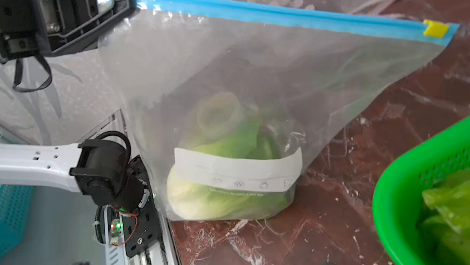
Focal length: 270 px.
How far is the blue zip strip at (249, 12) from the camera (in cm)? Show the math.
Physical size ≈ 21.3 cm
Edge pixels: (136, 0), (453, 35)
Size in pixels = √((453 − 136)² + (35 − 0)²) = 319 px
Depth = focal length × physical size / size in pixels = 270 × 21.3 / 319 = 18.0 cm
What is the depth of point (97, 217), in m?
0.555
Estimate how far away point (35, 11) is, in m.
0.210
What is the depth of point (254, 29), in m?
0.195
